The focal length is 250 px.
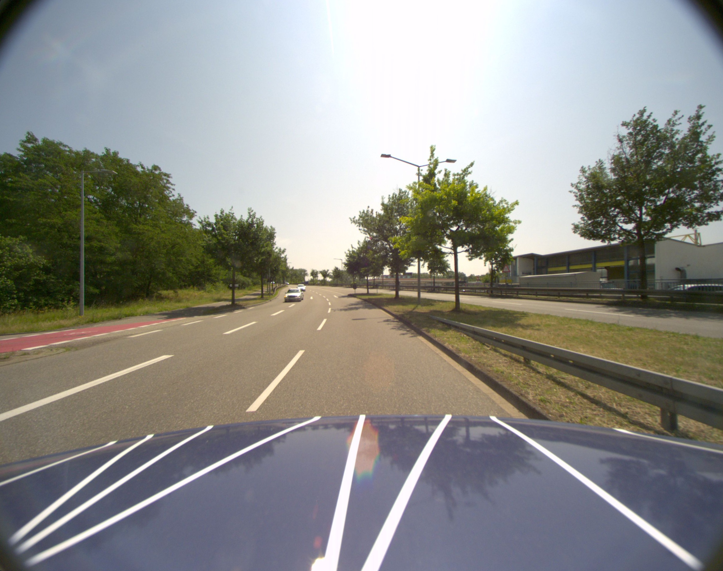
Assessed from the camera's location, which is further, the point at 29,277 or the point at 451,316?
the point at 29,277

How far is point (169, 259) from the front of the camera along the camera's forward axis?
953 inches

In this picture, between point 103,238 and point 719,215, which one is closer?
point 719,215

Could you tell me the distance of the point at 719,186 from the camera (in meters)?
11.8

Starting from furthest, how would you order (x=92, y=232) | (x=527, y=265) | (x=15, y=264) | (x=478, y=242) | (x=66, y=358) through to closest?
(x=527, y=265) > (x=92, y=232) > (x=15, y=264) > (x=478, y=242) > (x=66, y=358)

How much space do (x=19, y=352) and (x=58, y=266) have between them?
14820 millimetres

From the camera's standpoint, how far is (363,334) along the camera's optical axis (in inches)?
341

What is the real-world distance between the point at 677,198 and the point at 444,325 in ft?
43.6

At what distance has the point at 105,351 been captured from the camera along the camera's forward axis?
7554mm

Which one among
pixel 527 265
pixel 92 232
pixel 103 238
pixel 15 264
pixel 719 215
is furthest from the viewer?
pixel 527 265

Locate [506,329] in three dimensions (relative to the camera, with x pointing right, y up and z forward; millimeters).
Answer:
(4578, -1322, 8106)

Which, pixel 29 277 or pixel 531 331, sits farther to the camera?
pixel 29 277

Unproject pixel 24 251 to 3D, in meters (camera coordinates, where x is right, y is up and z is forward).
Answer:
(-20.51, 2.24, 15.39)

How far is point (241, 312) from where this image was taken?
18160mm

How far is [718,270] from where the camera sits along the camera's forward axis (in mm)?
25209

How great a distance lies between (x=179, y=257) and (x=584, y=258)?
4511 cm

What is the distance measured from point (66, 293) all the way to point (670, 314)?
3334 centimetres

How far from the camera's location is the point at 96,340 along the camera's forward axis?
30.8 feet

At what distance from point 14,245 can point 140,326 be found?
9.50 meters

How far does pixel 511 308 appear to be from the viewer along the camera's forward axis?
14.6 meters

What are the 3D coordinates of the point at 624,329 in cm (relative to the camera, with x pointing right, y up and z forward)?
(752, -118, 731)

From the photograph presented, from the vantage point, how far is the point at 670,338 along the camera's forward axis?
5922mm

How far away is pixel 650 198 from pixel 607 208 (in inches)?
65.8
